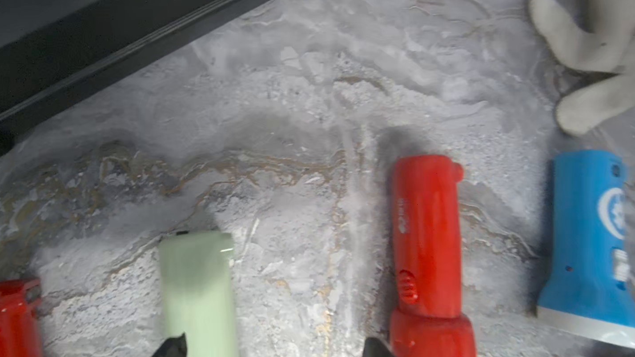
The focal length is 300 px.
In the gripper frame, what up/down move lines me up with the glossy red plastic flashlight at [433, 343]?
down by 5.6 centimeters
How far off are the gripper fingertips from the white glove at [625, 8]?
about 31.5 centimeters
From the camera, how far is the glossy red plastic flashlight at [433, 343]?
about 16.2 centimeters
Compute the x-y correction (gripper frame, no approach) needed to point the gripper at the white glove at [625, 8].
right by 24.4 centimeters, then up by 9.8 centimeters
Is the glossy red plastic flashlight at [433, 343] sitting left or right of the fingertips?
right
